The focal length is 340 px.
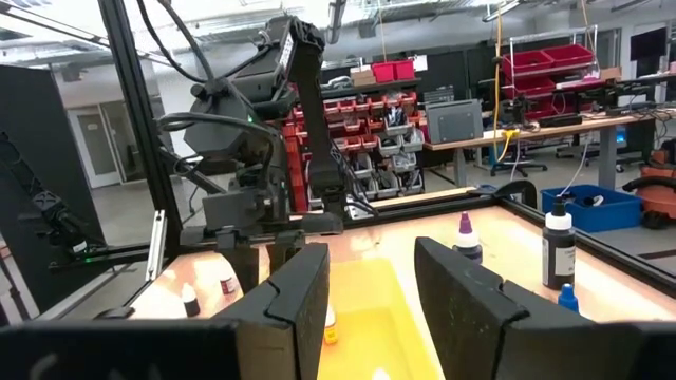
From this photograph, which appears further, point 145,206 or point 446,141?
point 145,206

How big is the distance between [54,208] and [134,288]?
0.250m

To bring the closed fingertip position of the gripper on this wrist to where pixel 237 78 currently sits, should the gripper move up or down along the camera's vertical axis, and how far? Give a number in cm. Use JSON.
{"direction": "up", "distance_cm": 15.2}

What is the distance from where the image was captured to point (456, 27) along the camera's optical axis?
14.797 ft

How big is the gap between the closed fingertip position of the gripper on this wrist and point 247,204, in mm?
232

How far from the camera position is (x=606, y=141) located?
2.586 m

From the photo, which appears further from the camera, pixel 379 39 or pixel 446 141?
pixel 379 39

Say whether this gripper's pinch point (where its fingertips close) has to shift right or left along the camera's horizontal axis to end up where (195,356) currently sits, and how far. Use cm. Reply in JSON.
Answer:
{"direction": "left", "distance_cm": 2.5}

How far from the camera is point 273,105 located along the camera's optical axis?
37.0cm

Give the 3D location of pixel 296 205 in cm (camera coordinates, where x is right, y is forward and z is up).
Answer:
(-31.4, 246.0, -9.7)

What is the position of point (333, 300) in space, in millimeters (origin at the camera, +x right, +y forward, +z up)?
(-8, 430, -137)

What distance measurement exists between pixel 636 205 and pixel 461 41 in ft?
10.241

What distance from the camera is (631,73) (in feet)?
11.492

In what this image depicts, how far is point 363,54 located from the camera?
4.545 metres

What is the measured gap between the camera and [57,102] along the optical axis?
2269 mm

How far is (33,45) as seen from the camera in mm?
3705

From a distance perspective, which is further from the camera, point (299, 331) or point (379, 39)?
point (379, 39)

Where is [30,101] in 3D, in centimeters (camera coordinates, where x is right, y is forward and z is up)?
(-186.2, 203.0, 54.1)

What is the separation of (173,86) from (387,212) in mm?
4281

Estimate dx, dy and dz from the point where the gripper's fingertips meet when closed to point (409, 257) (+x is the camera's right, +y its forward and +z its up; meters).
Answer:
(0.106, 0.466, -0.092)

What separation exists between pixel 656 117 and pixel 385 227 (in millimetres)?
2703

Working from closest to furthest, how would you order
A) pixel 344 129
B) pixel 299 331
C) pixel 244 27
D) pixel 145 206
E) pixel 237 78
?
pixel 299 331 → pixel 237 78 → pixel 344 129 → pixel 145 206 → pixel 244 27

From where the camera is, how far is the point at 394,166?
228.4 centimetres

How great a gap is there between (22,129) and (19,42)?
2.602 m

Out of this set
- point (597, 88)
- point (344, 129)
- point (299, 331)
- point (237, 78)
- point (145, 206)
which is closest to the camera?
point (299, 331)

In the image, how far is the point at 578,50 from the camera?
417.6 cm

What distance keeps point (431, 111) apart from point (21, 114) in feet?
8.135
